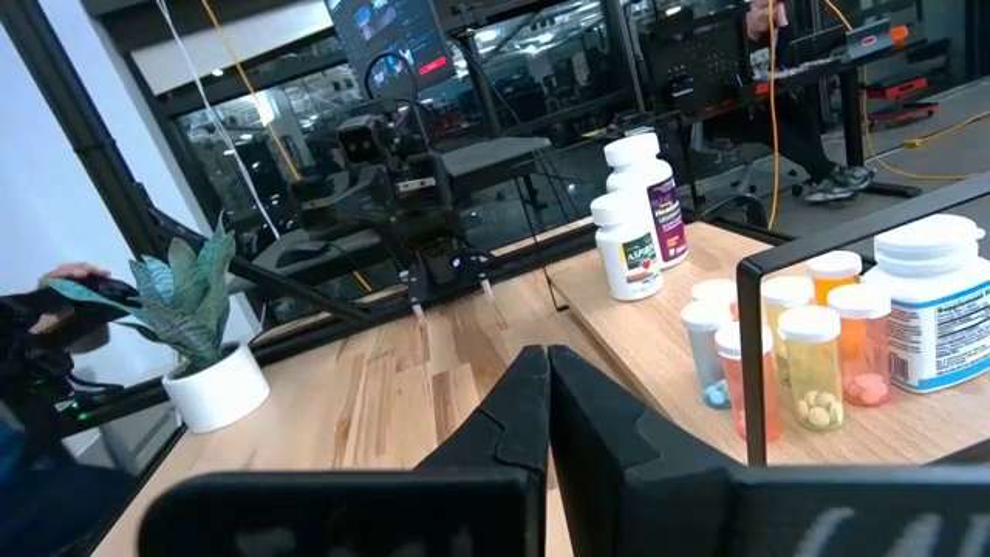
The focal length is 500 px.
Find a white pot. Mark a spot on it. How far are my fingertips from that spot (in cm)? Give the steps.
Where the fingertips would meet: pixel (553, 365), depth: about 10.9 cm
White pot: pixel (218, 395), depth: about 57.2 cm
Forward = object depth - fingertip depth = 57.2 - 10.9 = 46.3 cm
Right of the fingertips: about -34.0 cm
Down from the fingertips: about 11.4 cm
Straight-line distance = sqrt(forward^2 + right^2 + down^2) = sqrt(46.3^2 + (-34.0)^2 + 11.4^2) = 58.6 cm
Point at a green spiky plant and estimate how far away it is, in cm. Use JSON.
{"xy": [180, 308], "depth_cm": 55.4}
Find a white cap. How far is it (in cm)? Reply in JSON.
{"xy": [809, 324], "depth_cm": 24.4}
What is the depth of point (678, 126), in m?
2.347
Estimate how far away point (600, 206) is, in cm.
45.2
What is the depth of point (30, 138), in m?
2.434
